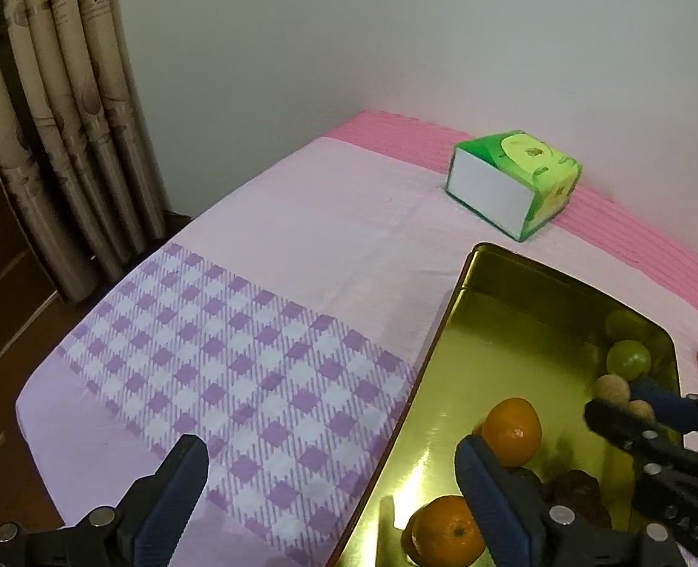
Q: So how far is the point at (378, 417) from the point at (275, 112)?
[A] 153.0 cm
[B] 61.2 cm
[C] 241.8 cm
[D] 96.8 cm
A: B
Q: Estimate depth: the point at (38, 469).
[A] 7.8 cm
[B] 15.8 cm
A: B
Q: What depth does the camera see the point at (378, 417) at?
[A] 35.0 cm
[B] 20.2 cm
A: B
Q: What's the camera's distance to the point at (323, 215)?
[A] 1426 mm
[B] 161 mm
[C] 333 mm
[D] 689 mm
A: C
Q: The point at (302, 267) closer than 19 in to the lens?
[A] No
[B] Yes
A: B
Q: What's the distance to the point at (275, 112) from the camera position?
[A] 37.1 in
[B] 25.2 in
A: B
